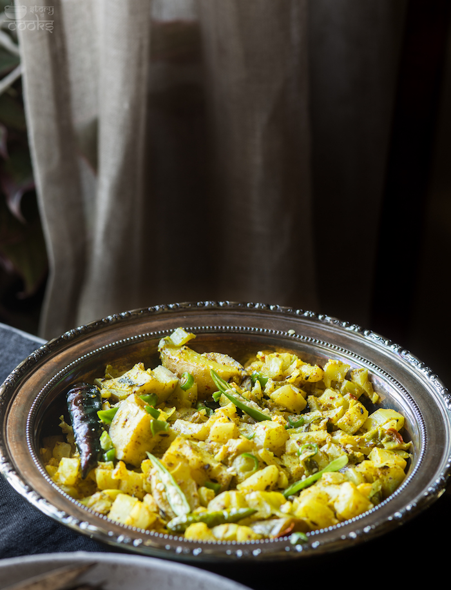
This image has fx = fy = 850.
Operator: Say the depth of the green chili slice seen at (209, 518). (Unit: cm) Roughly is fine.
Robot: The depth is 39 centimeters.
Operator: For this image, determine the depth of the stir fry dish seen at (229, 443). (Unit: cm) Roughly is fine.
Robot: That's 43 centimeters.
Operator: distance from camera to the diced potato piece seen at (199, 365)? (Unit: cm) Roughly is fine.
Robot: Approximately 49 centimeters.
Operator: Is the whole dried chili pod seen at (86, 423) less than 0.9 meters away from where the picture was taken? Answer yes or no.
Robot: Yes
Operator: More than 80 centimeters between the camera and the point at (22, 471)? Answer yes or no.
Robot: No
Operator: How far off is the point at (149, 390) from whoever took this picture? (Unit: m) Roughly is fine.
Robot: It's 0.47 meters away.
